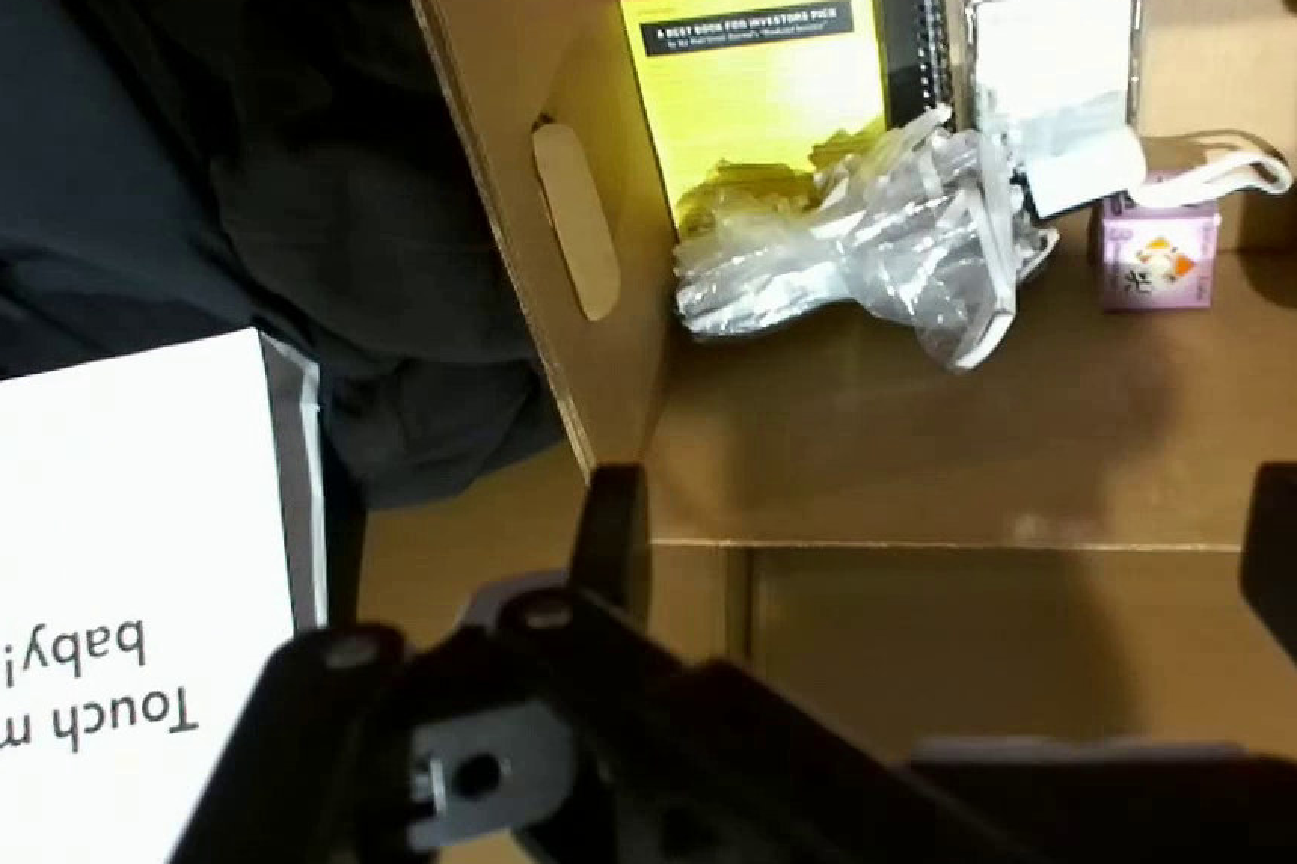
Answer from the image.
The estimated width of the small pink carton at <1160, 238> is 6.2 cm.
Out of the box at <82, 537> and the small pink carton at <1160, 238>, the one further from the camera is the small pink carton.
